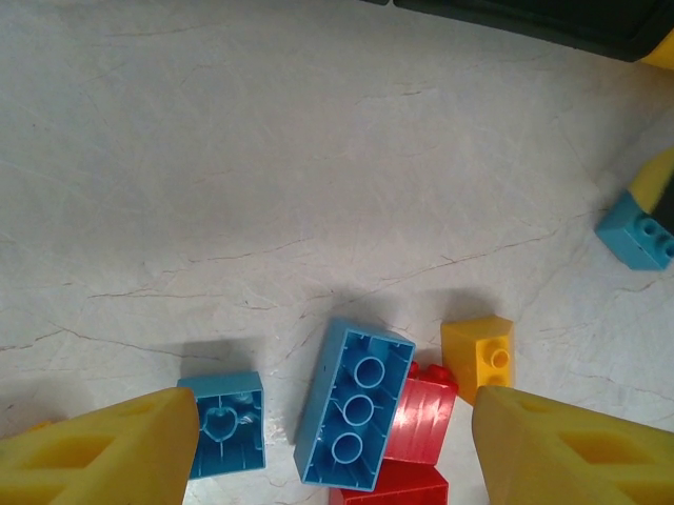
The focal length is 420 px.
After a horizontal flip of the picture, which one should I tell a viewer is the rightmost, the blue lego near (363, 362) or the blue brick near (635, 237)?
The blue lego.
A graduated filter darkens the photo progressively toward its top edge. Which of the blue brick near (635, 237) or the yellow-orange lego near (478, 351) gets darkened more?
The blue brick.
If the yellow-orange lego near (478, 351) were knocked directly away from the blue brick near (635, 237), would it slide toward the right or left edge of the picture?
Left.
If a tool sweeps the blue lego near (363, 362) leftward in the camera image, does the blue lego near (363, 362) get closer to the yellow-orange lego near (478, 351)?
No.
